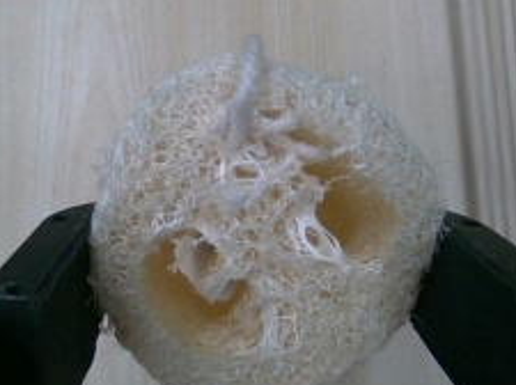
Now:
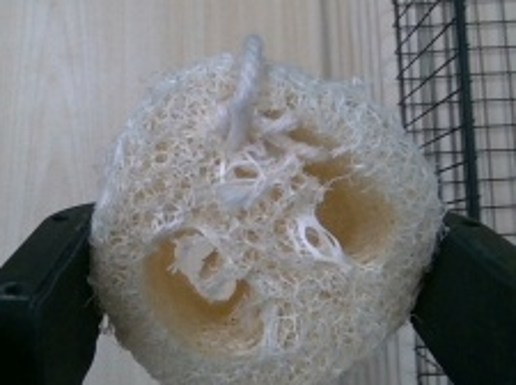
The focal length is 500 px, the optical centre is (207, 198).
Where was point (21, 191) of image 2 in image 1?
[50, 128]
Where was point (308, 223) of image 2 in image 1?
moved
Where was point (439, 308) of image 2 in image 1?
on the gripper
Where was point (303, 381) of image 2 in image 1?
moved
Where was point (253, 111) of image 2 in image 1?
moved
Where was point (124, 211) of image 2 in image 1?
moved
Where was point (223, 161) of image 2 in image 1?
moved
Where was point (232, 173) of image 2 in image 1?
moved
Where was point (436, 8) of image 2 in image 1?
out of view
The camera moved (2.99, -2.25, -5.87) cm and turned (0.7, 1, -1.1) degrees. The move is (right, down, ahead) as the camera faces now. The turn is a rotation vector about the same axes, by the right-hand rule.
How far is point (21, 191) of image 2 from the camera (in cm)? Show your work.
In image 1: (50, 128)
Lens distortion: small
With the camera's turn undone = (50, 128) rotated by (-0.7, -1, 1.1) degrees = (42, 131)
Disparity in y = 131 - 191 = -60 px
Pixels from centre = 131 - 198 = -67 px
Depth = (focal length · move down - pixels from centre · move ahead) / disparity = (500 · (-2.25) - (-67) · (-5.87)) / (-60) = (-1125 - 393.29) / (-60) = -1518.29 / (-60) = 25.3 cm
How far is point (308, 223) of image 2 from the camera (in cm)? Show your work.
In image 1: it moved, so can't triangulate
Depth by eye ≈ 7.9 cm
